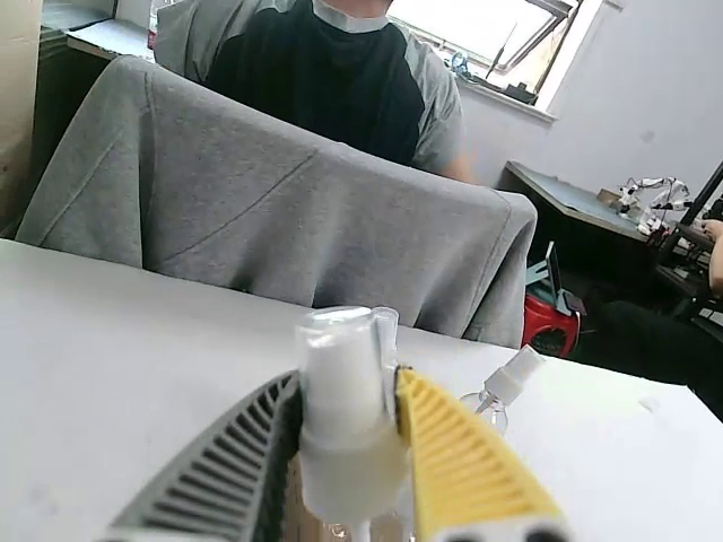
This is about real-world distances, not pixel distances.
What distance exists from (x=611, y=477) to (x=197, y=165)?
483mm

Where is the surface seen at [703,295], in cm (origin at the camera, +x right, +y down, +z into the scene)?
(109.0, 7.4, 163.5)

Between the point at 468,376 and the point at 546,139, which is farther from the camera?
the point at 546,139

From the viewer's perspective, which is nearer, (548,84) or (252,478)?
(252,478)

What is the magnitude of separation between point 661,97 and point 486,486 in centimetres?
239.3

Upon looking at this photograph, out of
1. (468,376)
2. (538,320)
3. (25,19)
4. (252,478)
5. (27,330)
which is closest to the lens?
(252,478)

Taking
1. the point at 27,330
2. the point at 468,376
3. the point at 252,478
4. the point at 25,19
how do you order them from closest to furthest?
the point at 252,478 < the point at 27,330 < the point at 468,376 < the point at 25,19

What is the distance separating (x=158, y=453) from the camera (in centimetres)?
33.7

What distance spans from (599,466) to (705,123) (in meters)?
2.163

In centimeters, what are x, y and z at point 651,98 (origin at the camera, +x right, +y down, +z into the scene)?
(115.1, -69.1, 203.8)

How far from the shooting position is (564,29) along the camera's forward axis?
6.502 ft

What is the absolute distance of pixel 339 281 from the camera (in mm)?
536

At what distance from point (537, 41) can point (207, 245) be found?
193.1 centimetres

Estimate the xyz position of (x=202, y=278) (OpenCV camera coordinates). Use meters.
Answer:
(-0.161, 0.006, 0.515)

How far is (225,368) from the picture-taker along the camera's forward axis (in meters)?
0.426

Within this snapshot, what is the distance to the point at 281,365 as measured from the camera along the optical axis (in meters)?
0.453

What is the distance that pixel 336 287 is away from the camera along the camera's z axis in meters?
0.539

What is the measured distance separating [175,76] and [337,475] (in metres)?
0.417

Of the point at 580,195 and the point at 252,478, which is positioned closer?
the point at 252,478

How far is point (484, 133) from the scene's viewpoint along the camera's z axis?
201.9cm

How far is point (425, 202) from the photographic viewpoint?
504 mm

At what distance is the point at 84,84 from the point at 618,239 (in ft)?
6.149

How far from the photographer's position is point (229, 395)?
15.83 inches
